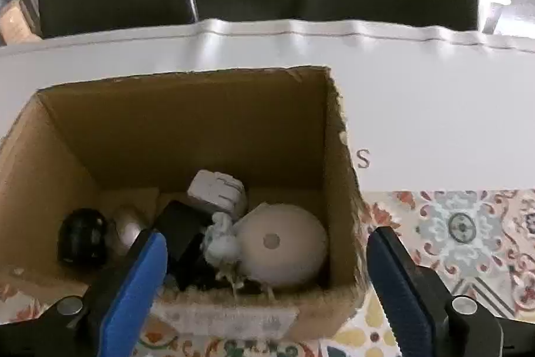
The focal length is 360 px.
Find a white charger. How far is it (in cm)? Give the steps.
Pixel: (217, 190)
Edges: (192, 180), (246, 207)
Size in pixels = √((246 − 192)² + (207 − 180)²) = 60 px
Actual size ≈ 5.1 cm
Depth = focal length × actual size ÷ size in pixels = 360 × 5.1 ÷ 60 = 30.6 cm
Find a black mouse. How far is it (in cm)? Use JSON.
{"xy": [83, 234], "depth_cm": 27.4}
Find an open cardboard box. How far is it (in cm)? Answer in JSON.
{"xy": [191, 116], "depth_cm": 26.8}
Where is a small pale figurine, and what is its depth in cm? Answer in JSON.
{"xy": [223, 243], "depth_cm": 25.6}
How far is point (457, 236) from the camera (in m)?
0.30
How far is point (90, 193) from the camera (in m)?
0.33
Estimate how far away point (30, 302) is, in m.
0.29
